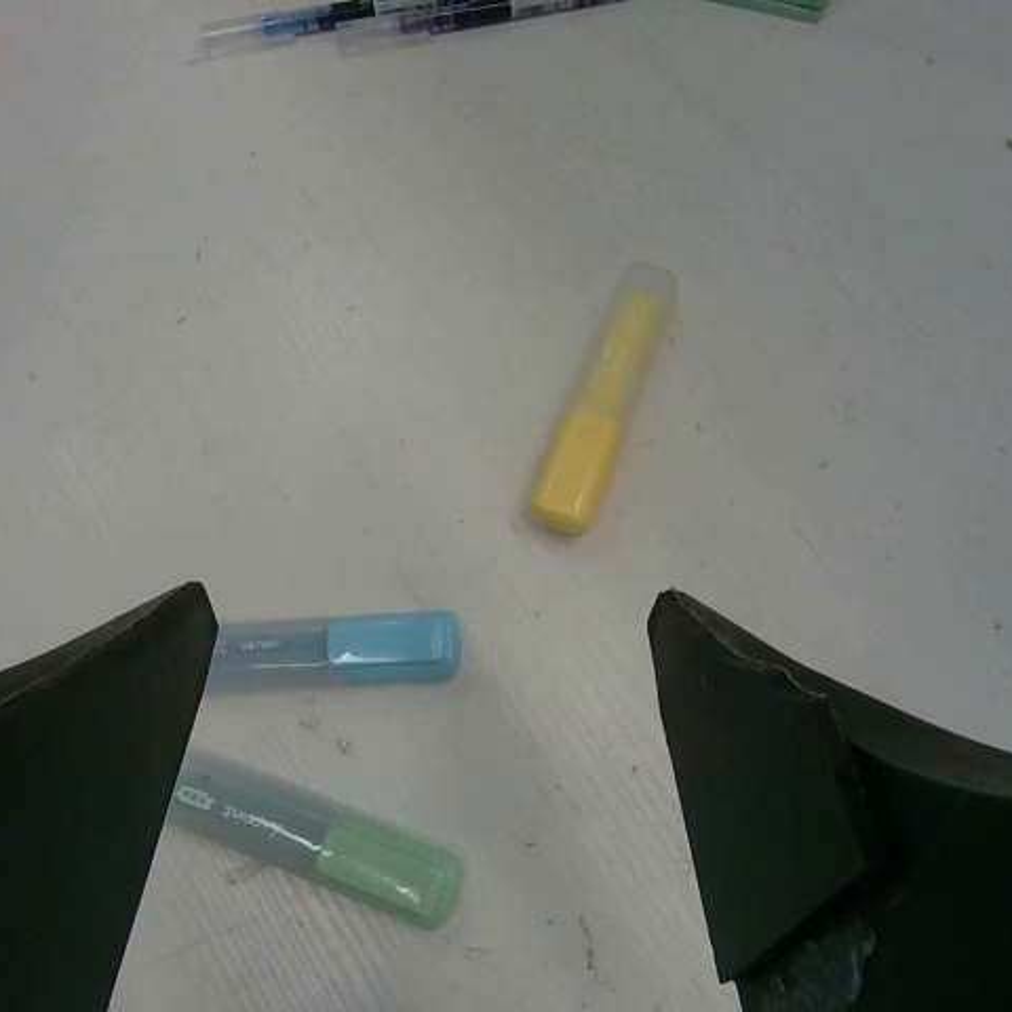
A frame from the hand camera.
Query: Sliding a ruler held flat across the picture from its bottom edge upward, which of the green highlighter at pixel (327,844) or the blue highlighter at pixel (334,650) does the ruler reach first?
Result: the green highlighter
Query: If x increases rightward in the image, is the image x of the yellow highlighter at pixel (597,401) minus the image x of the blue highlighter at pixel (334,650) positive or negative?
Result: positive
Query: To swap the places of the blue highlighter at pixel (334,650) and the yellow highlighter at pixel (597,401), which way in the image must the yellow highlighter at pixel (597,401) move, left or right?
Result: left
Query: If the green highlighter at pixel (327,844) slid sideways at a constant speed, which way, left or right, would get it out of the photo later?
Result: right
